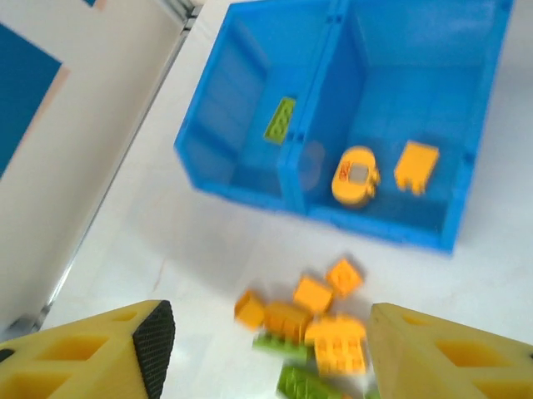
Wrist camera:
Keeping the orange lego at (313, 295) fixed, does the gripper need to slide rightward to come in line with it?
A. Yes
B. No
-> A
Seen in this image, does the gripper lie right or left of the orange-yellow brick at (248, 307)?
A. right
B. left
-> A
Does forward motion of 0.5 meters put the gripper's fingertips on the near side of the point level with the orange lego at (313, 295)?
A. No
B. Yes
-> A
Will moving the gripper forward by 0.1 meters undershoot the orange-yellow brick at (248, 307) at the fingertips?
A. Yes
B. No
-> A
